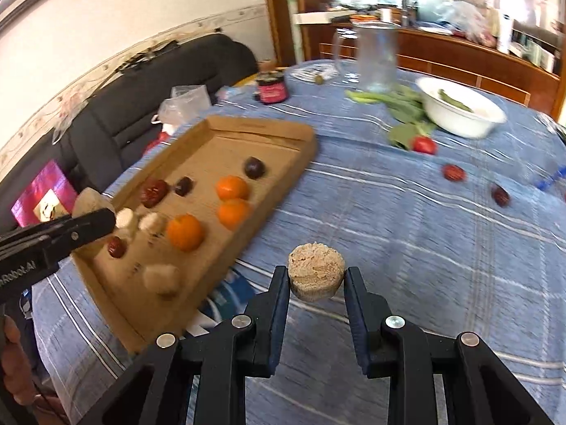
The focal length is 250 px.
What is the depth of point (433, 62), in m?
0.745
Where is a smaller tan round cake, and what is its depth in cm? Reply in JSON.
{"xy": [316, 268], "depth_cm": 11.3}
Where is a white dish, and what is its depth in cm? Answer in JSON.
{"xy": [476, 123], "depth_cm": 29.0}
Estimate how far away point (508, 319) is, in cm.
15.0
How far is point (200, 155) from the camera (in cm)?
35.5
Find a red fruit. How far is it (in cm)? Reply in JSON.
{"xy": [423, 144], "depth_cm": 28.6}
